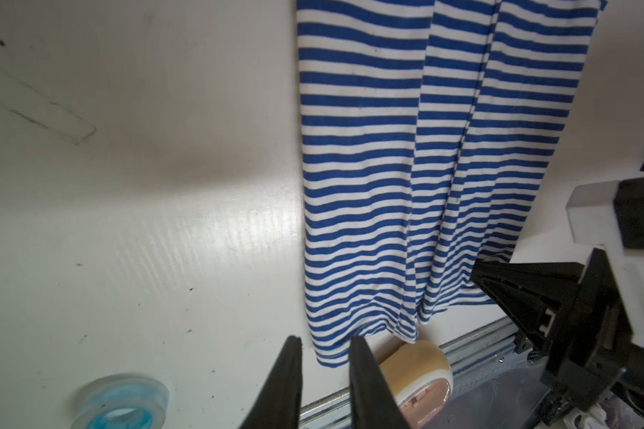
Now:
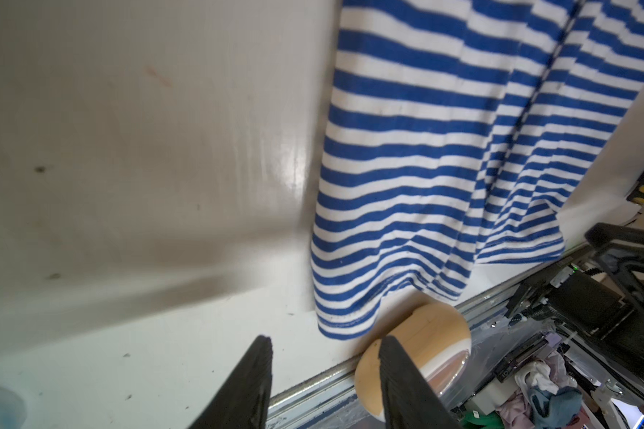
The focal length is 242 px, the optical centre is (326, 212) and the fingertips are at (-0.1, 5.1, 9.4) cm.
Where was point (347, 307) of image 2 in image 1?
[331, 344]
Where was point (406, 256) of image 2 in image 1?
[374, 309]
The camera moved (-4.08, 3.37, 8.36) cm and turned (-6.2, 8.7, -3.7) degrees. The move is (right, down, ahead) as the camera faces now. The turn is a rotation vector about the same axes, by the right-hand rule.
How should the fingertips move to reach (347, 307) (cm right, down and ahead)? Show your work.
In image 1: (331, 344)
Lens distortion: small
Without the rotation = (331, 344) rotated by (6.2, -8.7, 3.7) degrees = (287, 312)
Parallax in x = 287 - 347 = -60 px
Pixels from centre = 287 - 326 = -39 px
Depth = (focal length * move right - pixels from centre * move ahead) / parallax = (242 * (-4.08) - (-39) * 8.36) / (-60) = (-987.36 - (-326.04)) / (-60) = -661.32 / (-60) = 11.0 cm
Right of the camera: about 0.9 cm
Down from the camera: about 4.0 cm
Offset = (right, down, depth) - fingertips = (0.9, 4.0, 11.0) - (-0.1, 5.1, 9.4) = (1.0, -1.1, 1.6) cm
Between the fingers? no
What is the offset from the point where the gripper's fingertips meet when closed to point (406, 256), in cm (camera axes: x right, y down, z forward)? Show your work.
In image 1: (374, 309)
Lens distortion: small
Without the rotation = (374, 309) rotated by (6.2, -8.7, 3.7) degrees = (330, 280)
Parallax in x = 330 - 406 = -76 px
Pixels from centre = 330 - 326 = 4 px
Depth = (focal length * move right - pixels from centre * move ahead) / parallax = (242 * (-4.08) - 4 * 8.36) / (-76) = (-987.36 - 33.44) / (-76) = -1020.8 / (-76) = 13.4 cm
Right of the camera = (x - centre x) * depth / focal length = (406 - 326) * 13.4 / 242 = 4.4 cm
Down from the camera = (y - centre y) * depth / focal length = (256 - 212) * 13.4 / 242 = 2.4 cm
Offset = (right, down, depth) - fingertips = (4.4, 2.4, 13.4) - (-0.1, 5.1, 9.4) = (4.5, -2.7, 4.0) cm
Between the fingers? no
